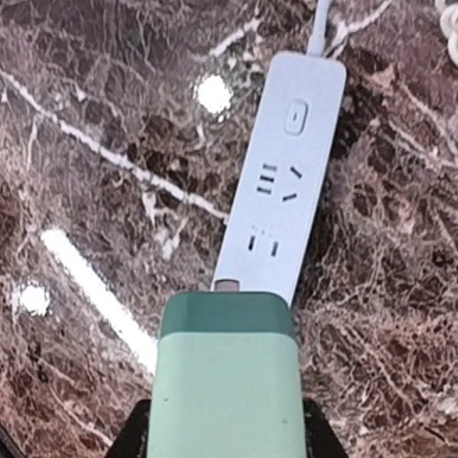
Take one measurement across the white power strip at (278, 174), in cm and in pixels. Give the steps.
Actual span ≈ 4.3 cm
Endpoints: (243, 166), (320, 185)
Apparent span = √((320 − 243)² + (185 − 166)²) = 79 px
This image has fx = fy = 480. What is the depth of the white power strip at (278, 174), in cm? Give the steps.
Distance from the camera = focal length × actual span ÷ apparent span = 480 × 4.3 ÷ 79 = 26.1 cm
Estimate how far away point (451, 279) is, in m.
0.248
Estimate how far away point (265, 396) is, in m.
0.073
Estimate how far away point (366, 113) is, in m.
0.275
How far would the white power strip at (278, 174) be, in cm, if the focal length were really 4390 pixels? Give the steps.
Distance from the camera = focal length × actual span ÷ apparent span = 4390 × 4.3 ÷ 79 = 238.9 cm
